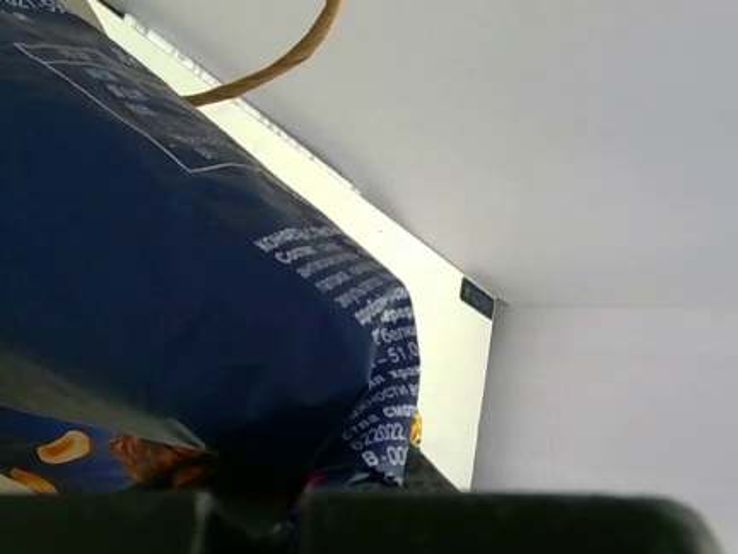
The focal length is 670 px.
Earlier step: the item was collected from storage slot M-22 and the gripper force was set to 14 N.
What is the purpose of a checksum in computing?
A checksum is used to detect errors in data that has been stored or transmitted.
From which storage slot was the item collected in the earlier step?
Slot M-22
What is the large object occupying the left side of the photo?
It is a dark blue food package with pale printed text.
Compare the depth of the chip bag @ (58,250) and pixel (557,226). Which is farther?
pixel (557,226)
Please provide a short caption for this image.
Blue snack package viewed from a gripper camera
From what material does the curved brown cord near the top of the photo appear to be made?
It appears to be made of twisted paper or a similar fibre.
